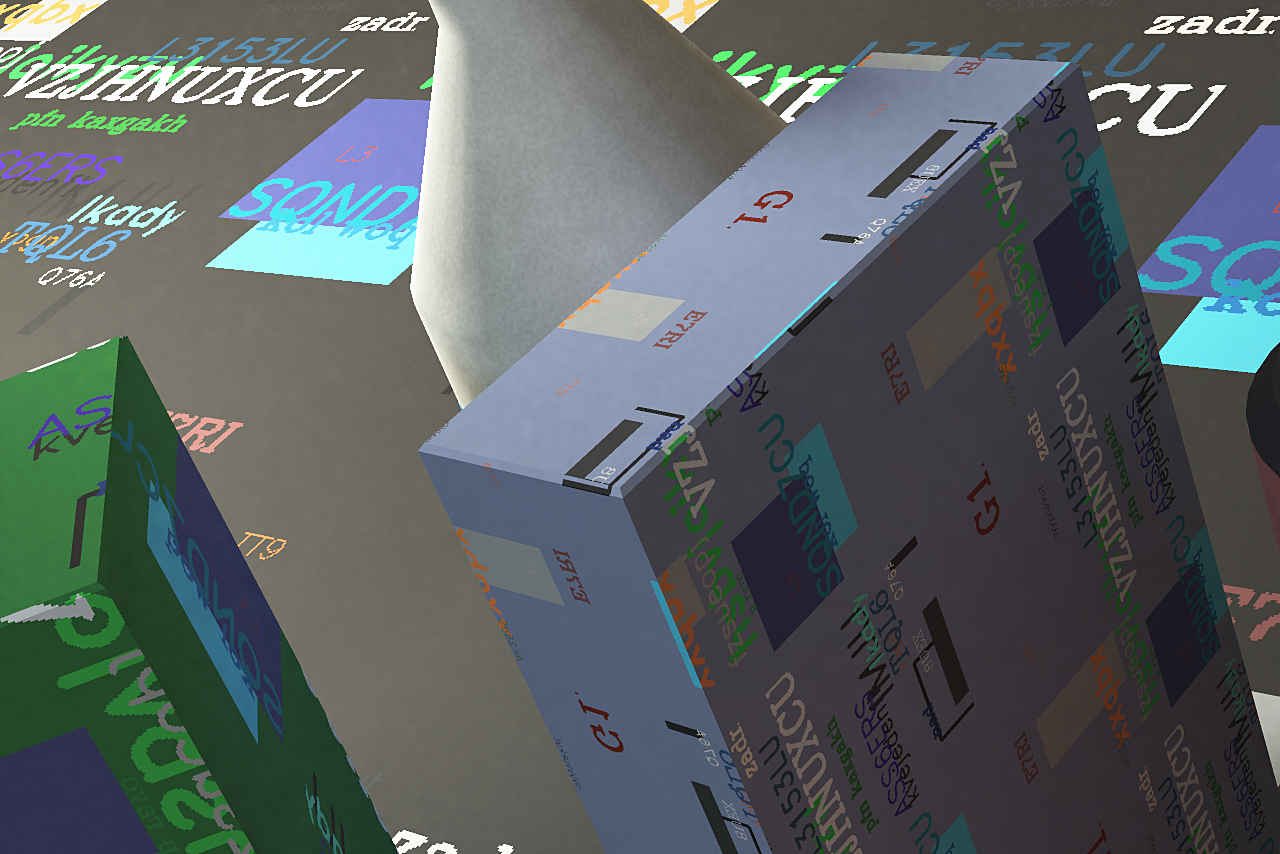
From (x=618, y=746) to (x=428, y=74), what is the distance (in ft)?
1.88

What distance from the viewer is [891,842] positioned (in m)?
0.33

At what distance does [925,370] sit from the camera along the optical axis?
1.036 ft

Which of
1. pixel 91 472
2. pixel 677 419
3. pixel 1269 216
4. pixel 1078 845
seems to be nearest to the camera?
pixel 677 419

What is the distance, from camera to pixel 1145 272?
23.63 inches

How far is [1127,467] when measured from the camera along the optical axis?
1.154 ft

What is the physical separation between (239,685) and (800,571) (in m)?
0.09

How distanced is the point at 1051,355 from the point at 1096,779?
0.07 m

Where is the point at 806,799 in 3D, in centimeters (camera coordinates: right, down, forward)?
(2.1, 4.6, 31.1)

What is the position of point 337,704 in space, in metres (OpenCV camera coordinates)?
(-0.069, 0.063, 0.565)

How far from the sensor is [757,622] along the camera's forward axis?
0.30m

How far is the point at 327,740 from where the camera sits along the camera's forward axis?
38.6cm

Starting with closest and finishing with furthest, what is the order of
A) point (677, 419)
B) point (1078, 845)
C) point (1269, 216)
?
point (677, 419)
point (1078, 845)
point (1269, 216)

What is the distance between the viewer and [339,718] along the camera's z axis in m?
0.56

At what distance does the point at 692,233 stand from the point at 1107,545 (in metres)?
0.08

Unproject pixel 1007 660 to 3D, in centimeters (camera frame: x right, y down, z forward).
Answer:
(5.0, 3.2, 33.8)

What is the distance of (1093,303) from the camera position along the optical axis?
1.115 feet

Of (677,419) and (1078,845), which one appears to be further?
(1078,845)

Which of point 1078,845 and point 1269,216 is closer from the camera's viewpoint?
point 1078,845

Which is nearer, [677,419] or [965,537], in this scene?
[677,419]

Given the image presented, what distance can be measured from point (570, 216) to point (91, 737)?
0.11 metres

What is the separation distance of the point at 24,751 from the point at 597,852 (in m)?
0.20

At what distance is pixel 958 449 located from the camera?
32.3cm
